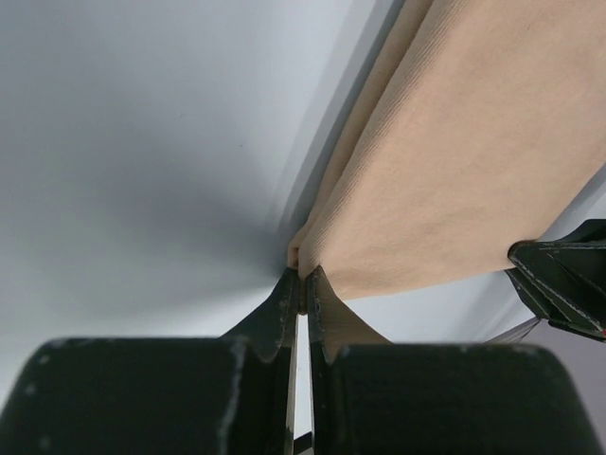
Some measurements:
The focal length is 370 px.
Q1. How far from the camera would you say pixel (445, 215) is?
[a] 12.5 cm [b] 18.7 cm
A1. [b]

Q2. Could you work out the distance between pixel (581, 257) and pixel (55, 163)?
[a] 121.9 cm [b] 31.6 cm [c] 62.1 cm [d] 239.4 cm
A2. [b]

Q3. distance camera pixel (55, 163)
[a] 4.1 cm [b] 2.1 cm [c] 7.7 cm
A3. [c]

